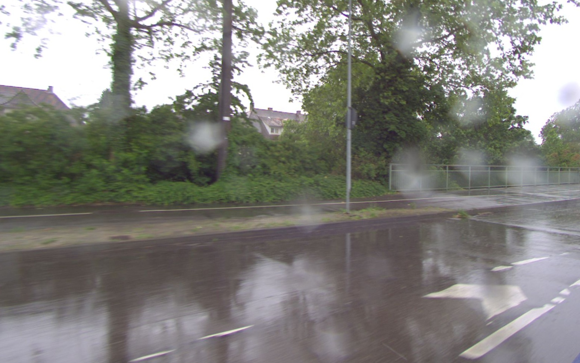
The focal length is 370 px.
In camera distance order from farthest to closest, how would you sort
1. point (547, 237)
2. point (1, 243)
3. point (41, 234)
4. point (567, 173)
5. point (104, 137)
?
point (567, 173) > point (104, 137) > point (547, 237) > point (41, 234) > point (1, 243)

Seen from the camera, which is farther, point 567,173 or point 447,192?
point 567,173

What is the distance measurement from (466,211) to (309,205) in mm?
5392

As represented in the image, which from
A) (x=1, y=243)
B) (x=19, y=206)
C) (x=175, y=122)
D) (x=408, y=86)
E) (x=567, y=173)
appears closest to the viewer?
(x=1, y=243)

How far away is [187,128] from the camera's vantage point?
1375 centimetres

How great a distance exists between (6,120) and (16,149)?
1.11 meters

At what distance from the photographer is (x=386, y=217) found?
33.2ft

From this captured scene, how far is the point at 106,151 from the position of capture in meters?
12.2

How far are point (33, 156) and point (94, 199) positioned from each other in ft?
8.16

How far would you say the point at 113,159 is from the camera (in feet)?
38.8

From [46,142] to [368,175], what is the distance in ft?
41.1

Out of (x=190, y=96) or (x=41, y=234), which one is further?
(x=190, y=96)

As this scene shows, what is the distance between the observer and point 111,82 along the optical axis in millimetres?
11753

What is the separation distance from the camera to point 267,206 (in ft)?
44.0

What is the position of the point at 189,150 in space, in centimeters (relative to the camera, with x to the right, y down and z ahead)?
(-347, -104, 1295)

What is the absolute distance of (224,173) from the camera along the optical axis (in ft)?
44.4

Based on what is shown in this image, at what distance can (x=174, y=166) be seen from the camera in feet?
42.4

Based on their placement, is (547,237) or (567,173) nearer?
(547,237)

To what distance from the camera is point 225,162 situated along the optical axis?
13.6 metres

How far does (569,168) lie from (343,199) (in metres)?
25.0

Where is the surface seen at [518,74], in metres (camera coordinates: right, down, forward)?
(9.22, -4.15, 14.50)

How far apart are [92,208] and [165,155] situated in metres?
2.68

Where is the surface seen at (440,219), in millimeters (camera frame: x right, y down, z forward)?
(4536, 1099, 11075)
